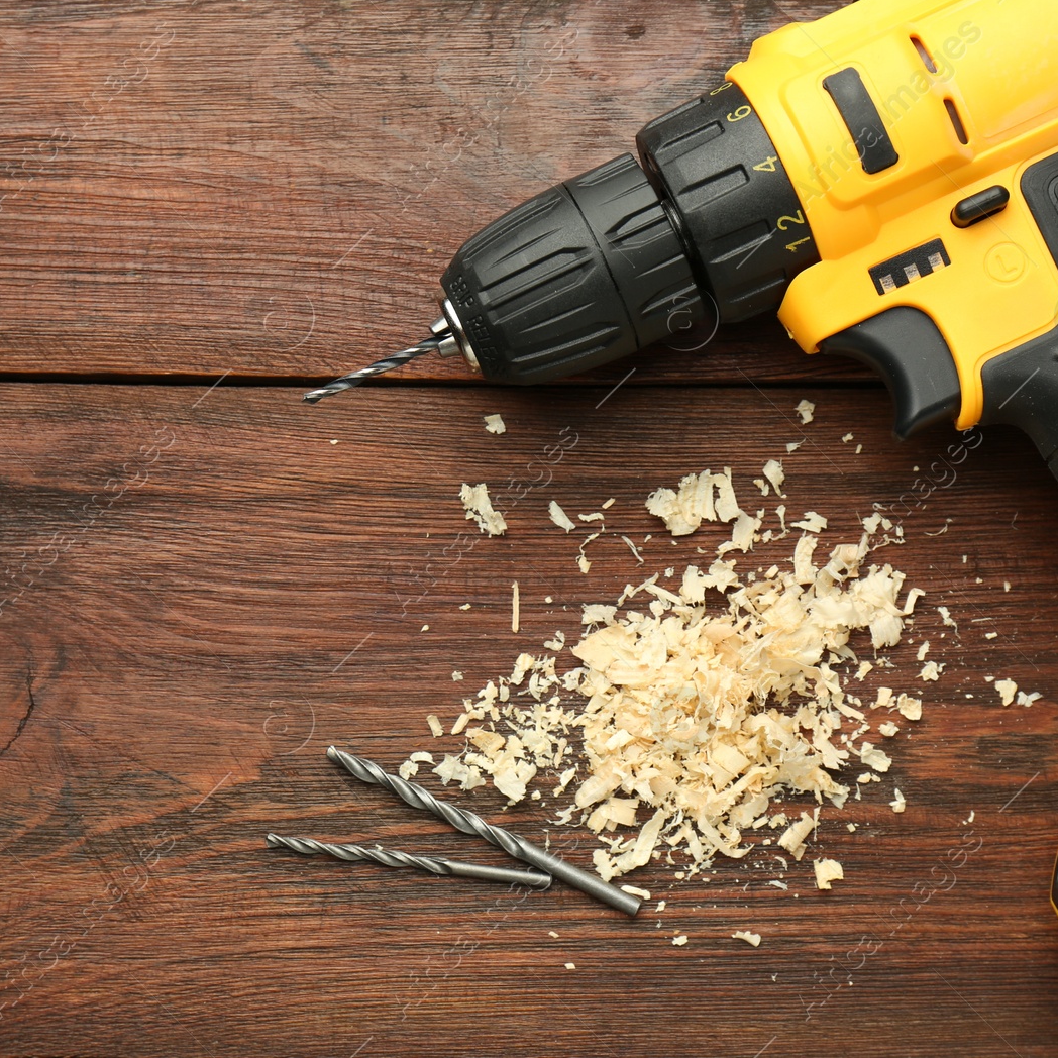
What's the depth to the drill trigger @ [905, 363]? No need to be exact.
About 29 centimeters from the camera.
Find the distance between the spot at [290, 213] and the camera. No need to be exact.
That's 33 centimeters.
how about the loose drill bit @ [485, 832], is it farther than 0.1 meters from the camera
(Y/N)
Y
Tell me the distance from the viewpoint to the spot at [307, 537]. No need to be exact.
It's about 33 centimeters away.
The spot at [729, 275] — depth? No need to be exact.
I'd estimate 29 centimeters.
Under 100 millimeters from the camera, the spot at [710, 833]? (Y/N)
N
